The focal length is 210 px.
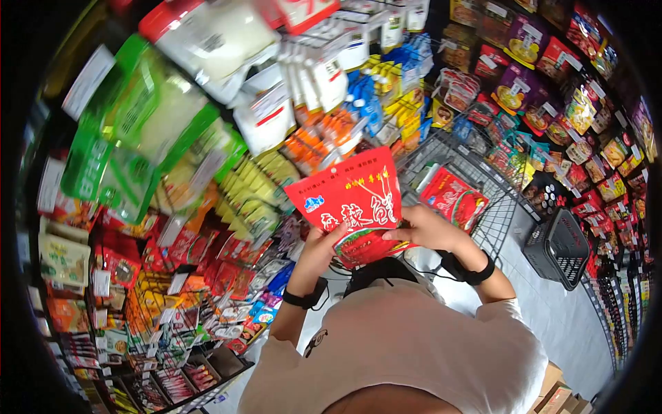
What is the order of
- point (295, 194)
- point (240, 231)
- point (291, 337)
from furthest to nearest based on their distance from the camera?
point (240, 231) → point (291, 337) → point (295, 194)

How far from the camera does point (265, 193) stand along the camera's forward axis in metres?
0.712

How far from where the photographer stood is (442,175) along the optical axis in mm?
748

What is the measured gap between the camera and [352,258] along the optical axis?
424 mm

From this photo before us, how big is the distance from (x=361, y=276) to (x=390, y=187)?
328mm

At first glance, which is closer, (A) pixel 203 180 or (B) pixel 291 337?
(A) pixel 203 180

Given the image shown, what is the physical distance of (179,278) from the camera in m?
0.415

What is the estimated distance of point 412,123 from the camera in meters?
1.058

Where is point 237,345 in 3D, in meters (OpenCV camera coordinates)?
(-0.782, 1.029, 1.245)

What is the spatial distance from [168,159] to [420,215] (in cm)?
43.4

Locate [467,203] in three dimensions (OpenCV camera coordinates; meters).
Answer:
(0.462, -0.026, 0.667)

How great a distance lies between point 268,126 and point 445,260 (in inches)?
21.80

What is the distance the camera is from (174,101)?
21.2 cm

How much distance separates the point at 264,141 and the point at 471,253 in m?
0.580

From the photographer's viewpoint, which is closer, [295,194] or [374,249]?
[295,194]

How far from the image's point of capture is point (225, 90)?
0.258 m

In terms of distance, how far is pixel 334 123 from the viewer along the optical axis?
0.693 m

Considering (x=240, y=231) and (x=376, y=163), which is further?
(x=240, y=231)

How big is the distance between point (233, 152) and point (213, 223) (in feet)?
1.056

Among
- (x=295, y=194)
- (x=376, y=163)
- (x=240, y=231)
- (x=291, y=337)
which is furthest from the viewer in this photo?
(x=240, y=231)

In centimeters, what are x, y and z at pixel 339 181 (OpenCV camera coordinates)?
(0.0, -4.6, 33.1)

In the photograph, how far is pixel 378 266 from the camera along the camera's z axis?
56.1 cm

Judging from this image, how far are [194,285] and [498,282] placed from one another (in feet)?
3.559
